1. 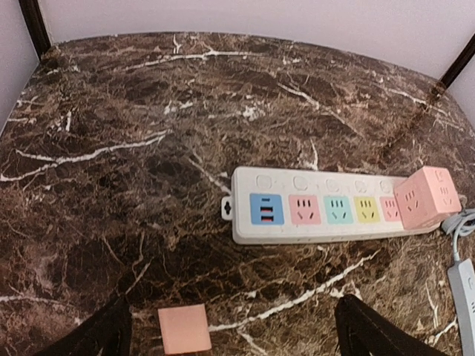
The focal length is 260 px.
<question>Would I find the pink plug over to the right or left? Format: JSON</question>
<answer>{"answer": "right"}</answer>
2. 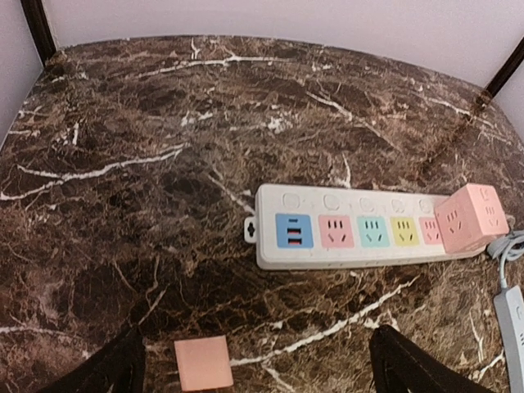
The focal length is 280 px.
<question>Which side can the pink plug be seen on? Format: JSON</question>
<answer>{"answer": "right"}</answer>
